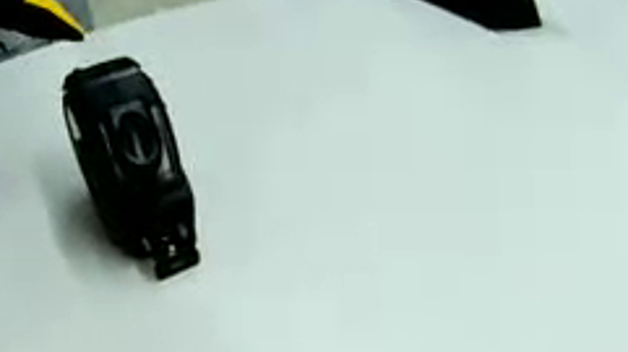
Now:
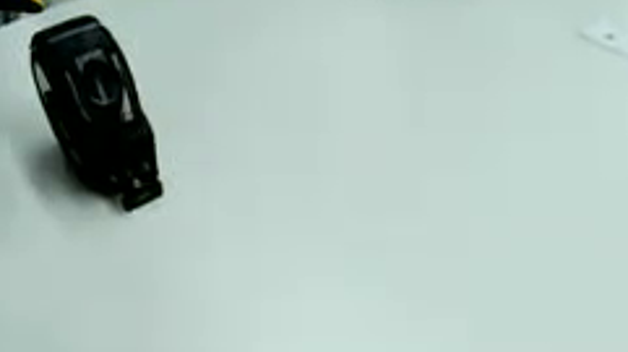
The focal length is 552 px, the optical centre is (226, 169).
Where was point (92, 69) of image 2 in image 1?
[129, 122]
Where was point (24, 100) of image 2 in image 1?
[57, 145]
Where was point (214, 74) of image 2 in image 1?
[261, 123]
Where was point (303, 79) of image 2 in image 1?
[355, 136]
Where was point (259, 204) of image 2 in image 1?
[302, 282]
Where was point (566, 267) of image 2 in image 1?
out of view
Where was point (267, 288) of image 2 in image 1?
out of view
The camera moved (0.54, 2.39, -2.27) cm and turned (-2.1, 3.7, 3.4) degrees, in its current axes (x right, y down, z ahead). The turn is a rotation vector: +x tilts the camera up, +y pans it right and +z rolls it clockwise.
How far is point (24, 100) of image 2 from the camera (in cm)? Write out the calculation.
In image 1: (57, 145)
Lens distortion: too large to triangulate
Estimated depth ≈ 41.2 cm
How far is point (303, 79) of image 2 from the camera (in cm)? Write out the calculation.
In image 1: (355, 136)
Lens distortion: small
Without the rotation = (355, 136) rotated by (2.1, -3.7, -3.4) degrees = (316, 110)
Parallax in y = 110 - 79 = 31 px
Pixels from centre = 110 - 169 = -59 px
Depth = (focal length * move down - pixels from centre * move ahead) / parallax = (552 * 2.39 - (-59) * (-2.27)) / 31 = (1319.28 - 133.93) / 31 = 1185.35 / 31 = 38.2 cm
